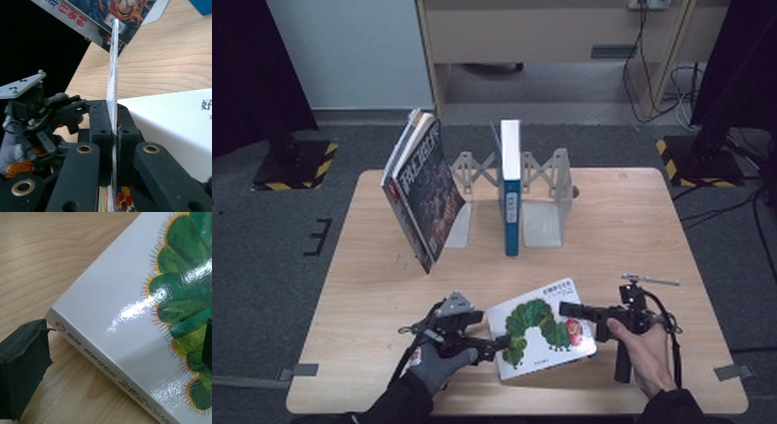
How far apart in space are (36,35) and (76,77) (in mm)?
474

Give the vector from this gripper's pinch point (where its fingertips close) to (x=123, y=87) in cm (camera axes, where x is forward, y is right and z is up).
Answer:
(21.9, 2.9, 3.9)

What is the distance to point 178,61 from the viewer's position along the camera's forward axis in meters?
0.25

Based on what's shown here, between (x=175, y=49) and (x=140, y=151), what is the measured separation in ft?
0.76

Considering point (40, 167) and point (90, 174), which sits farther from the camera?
point (40, 167)

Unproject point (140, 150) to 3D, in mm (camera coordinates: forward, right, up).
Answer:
(75, 13, -17)

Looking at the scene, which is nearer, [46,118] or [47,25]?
[46,118]

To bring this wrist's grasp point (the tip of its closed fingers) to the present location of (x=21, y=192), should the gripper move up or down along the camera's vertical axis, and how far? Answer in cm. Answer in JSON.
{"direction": "down", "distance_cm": 1.8}

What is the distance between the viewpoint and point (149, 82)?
28.1 centimetres

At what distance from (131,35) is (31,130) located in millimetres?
268

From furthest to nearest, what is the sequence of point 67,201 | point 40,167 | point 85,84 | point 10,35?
point 10,35 > point 85,84 > point 40,167 > point 67,201

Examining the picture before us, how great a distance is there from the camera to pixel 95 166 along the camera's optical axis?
0.208 feet

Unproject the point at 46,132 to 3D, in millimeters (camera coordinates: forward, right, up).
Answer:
(245, -78, -35)

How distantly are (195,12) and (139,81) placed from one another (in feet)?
0.38

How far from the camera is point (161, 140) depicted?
0.515ft

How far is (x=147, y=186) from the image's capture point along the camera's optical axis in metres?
0.07

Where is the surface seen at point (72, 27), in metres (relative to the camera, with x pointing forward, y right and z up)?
(0.361, -0.063, 0.149)

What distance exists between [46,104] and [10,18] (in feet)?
2.48

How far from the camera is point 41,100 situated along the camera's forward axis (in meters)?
0.28

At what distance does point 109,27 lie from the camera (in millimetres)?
373

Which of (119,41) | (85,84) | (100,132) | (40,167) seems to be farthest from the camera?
(85,84)

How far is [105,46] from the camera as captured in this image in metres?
0.39

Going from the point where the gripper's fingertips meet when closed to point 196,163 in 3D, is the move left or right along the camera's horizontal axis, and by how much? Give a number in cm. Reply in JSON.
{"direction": "right", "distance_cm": 5.9}

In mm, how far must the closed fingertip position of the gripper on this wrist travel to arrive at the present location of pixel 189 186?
63

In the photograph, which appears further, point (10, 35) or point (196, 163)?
point (10, 35)

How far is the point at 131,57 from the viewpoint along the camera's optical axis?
13.90 inches

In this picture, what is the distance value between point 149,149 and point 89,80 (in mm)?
403
